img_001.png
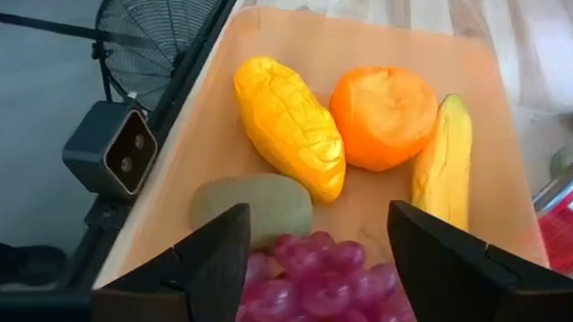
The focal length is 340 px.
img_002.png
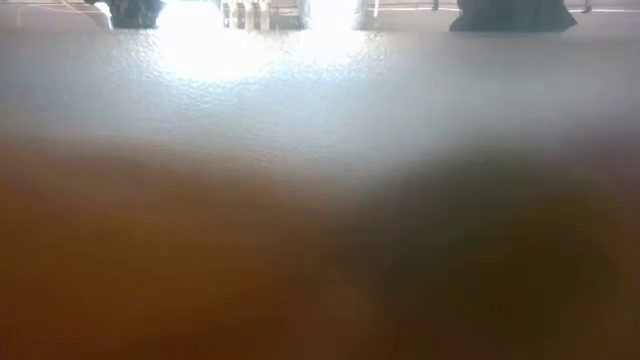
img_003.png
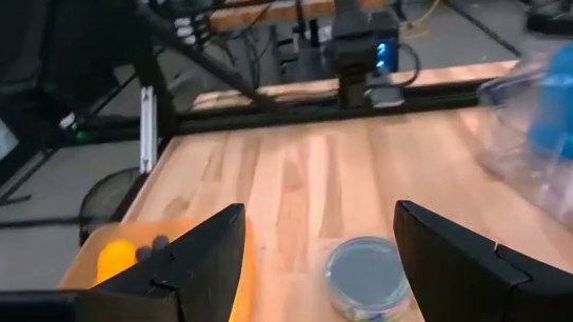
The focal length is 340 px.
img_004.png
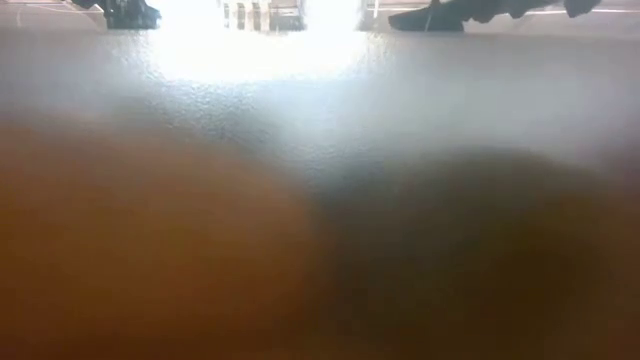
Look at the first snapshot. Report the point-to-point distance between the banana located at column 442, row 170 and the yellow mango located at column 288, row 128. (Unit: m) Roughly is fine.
0.10 meters.
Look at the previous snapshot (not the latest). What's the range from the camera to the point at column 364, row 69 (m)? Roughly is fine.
0.59 meters.
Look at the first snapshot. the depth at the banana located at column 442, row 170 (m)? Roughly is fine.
0.21 meters.
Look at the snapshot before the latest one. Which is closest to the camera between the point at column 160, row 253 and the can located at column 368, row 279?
The point at column 160, row 253.
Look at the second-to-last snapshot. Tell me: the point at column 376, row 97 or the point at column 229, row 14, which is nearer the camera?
The point at column 376, row 97.
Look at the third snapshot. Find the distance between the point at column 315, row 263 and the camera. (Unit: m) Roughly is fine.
0.39 meters.
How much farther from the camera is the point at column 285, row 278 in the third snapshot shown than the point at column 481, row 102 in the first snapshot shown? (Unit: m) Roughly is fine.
0.15 meters.
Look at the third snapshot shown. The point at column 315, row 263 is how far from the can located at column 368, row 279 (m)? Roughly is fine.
0.08 meters.
